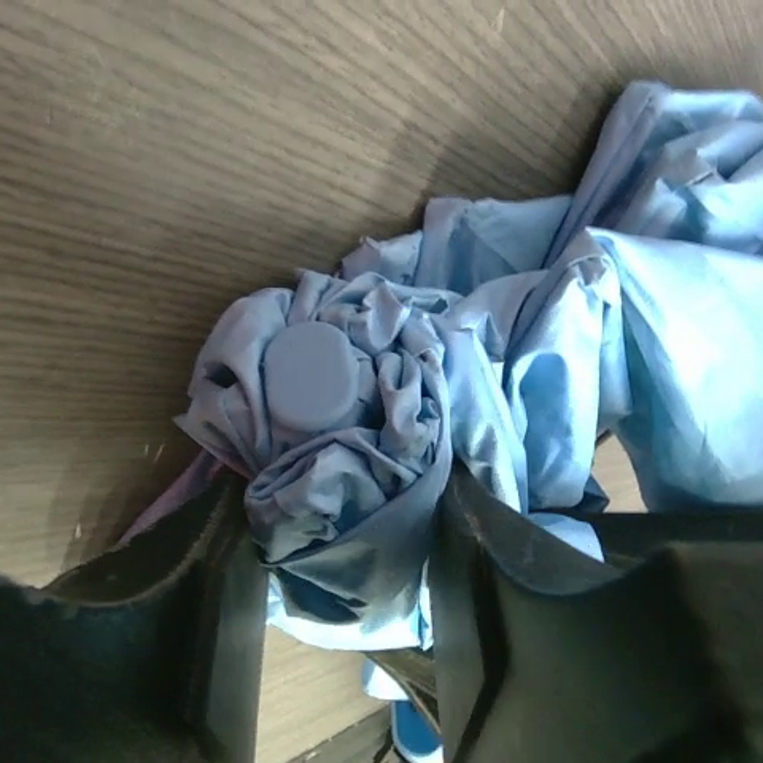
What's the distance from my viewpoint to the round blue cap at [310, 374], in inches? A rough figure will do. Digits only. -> 4
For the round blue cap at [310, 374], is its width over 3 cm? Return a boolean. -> false
